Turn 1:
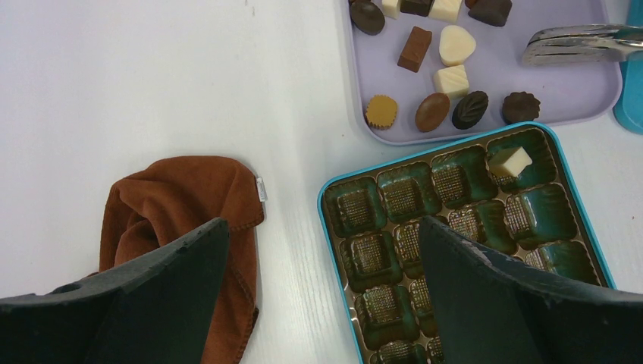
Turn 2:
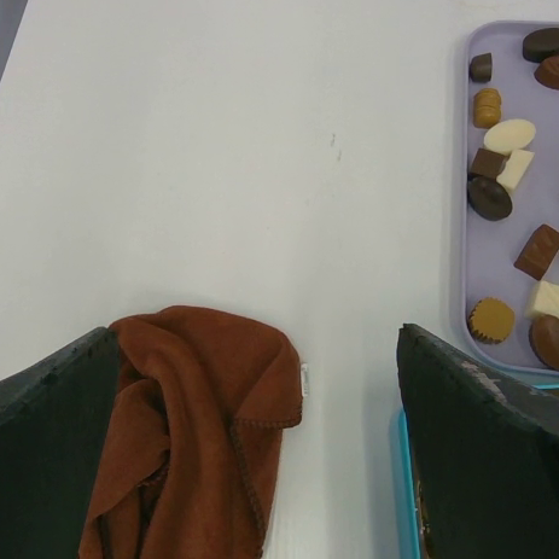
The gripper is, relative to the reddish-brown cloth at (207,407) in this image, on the right.
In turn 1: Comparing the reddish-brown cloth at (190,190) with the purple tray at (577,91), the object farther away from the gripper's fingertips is the purple tray.
